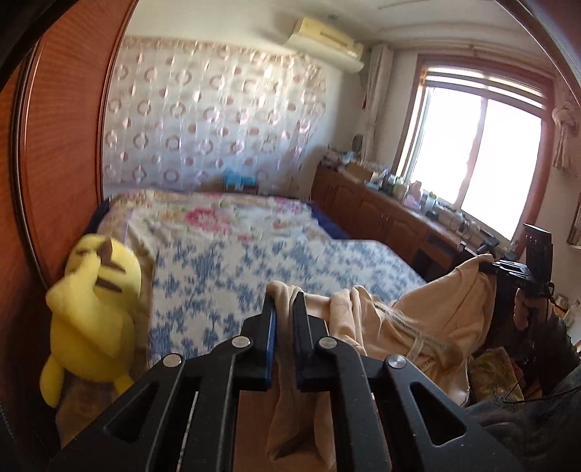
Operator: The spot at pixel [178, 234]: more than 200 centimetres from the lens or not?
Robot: no
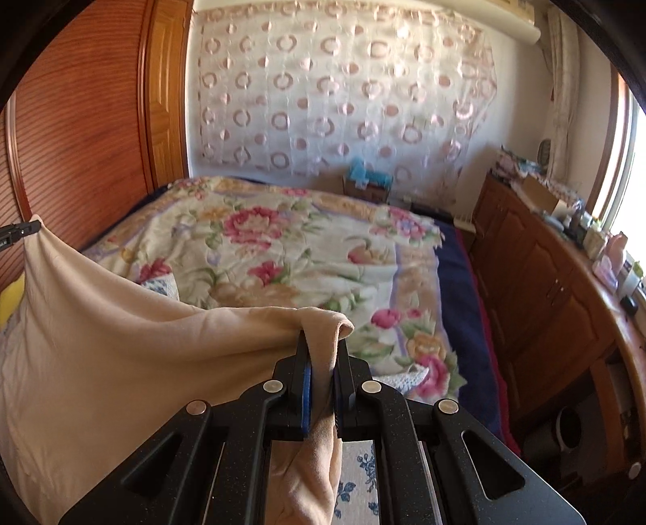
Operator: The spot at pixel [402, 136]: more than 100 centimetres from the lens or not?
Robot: yes
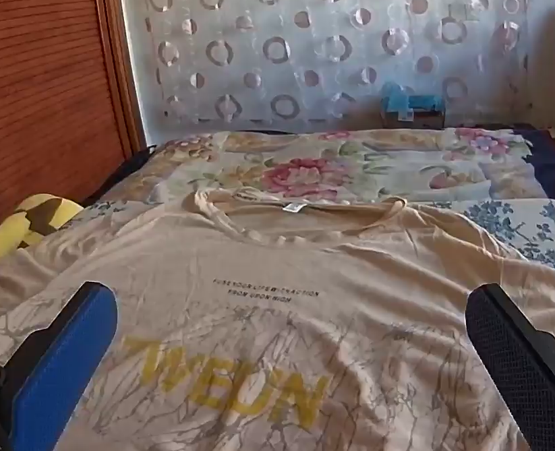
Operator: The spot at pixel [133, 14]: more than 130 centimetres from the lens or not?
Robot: yes
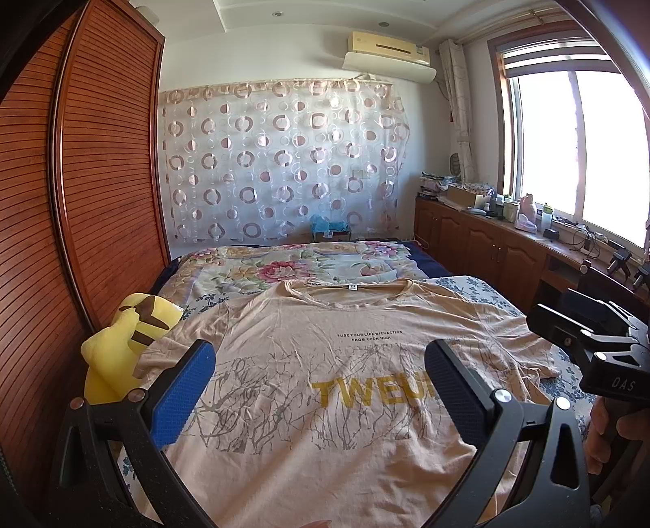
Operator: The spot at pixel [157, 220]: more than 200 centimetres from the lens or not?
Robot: no
